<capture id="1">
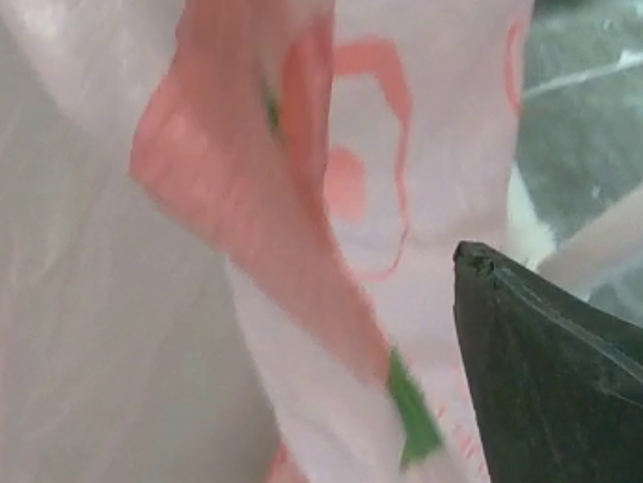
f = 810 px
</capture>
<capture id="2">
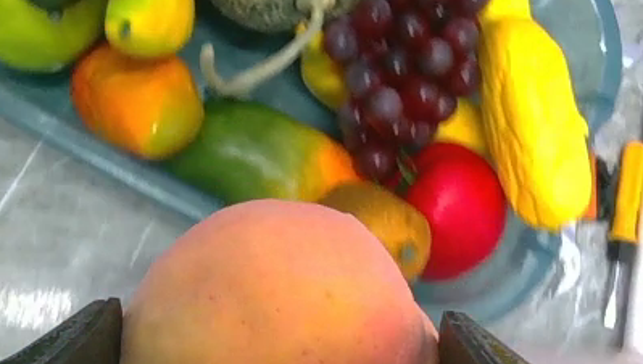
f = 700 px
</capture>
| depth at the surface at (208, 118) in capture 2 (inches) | 15 |
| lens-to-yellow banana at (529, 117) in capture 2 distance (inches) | 14 |
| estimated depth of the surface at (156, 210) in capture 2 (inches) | 16 |
